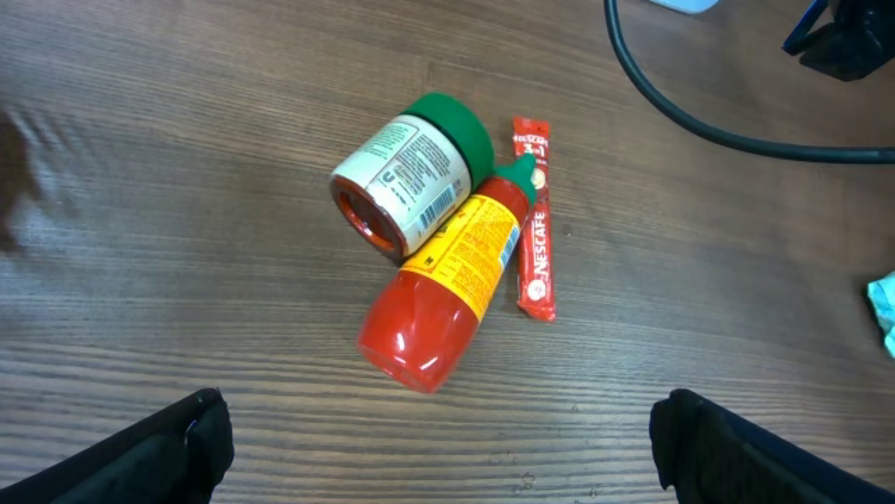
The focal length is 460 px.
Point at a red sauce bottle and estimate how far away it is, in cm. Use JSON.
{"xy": [430, 307], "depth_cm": 24.6}
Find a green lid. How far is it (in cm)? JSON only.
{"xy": [437, 107], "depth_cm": 26.4}
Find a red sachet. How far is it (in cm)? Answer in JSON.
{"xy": [536, 301], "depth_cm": 32.3}
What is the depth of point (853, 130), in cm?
51.3
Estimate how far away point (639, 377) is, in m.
0.357
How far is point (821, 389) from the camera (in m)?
0.428
